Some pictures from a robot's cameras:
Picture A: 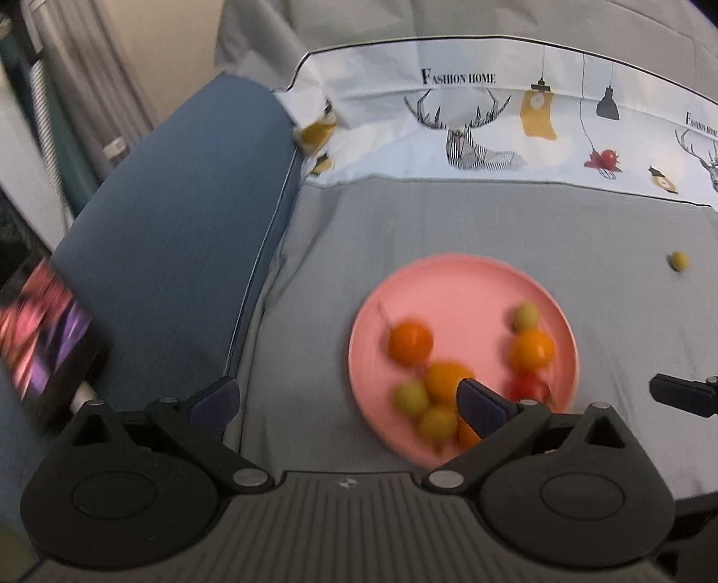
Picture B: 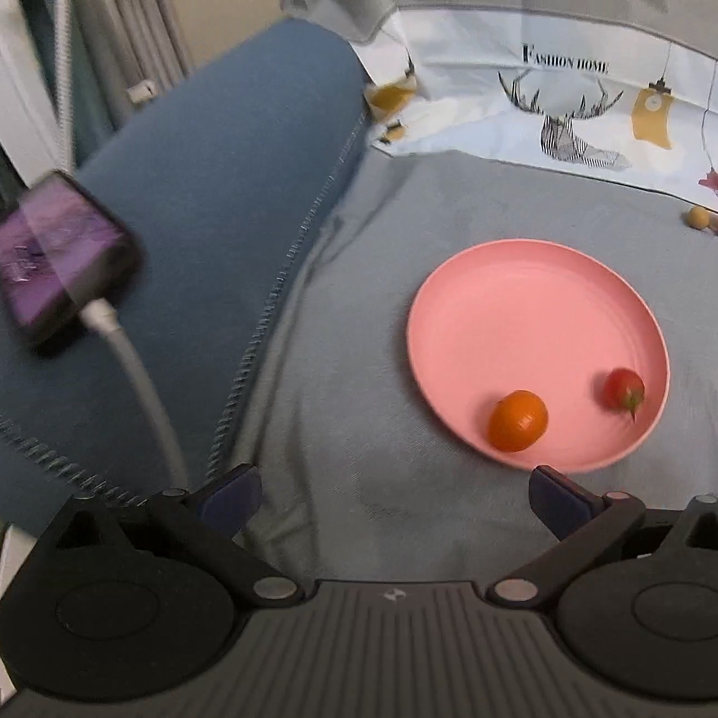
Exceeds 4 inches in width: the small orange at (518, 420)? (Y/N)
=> N.
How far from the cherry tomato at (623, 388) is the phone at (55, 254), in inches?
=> 14.2
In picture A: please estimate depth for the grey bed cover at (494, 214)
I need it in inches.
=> 14.9
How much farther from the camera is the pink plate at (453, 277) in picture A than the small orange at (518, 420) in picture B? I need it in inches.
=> 2.9
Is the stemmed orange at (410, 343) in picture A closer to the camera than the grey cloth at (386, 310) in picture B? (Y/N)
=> Y.
